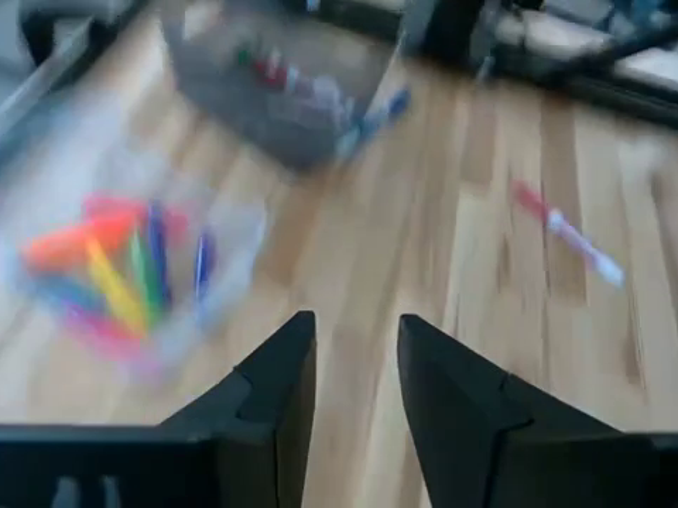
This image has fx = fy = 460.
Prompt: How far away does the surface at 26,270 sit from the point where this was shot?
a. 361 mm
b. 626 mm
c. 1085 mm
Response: a. 361 mm

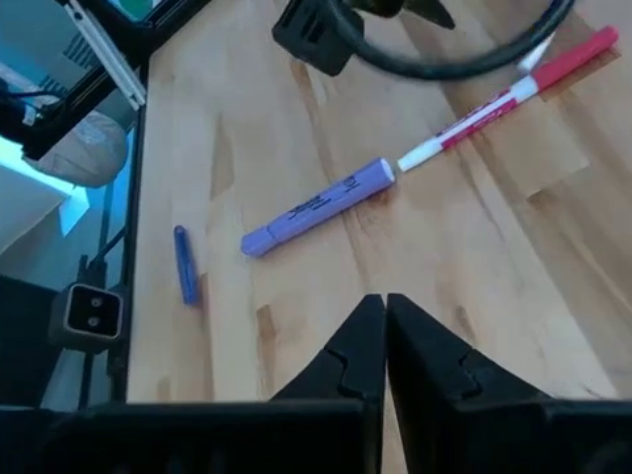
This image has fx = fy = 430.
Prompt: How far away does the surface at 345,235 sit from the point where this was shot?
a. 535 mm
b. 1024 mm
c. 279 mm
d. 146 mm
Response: c. 279 mm

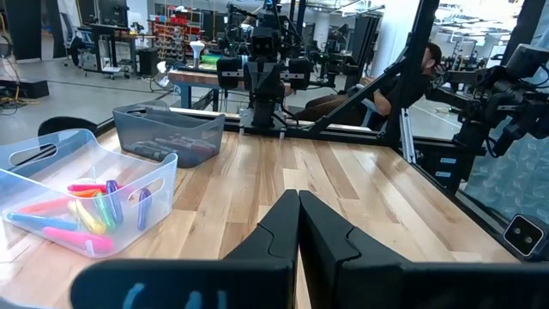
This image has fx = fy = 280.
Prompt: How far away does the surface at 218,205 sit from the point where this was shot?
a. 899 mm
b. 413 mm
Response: b. 413 mm

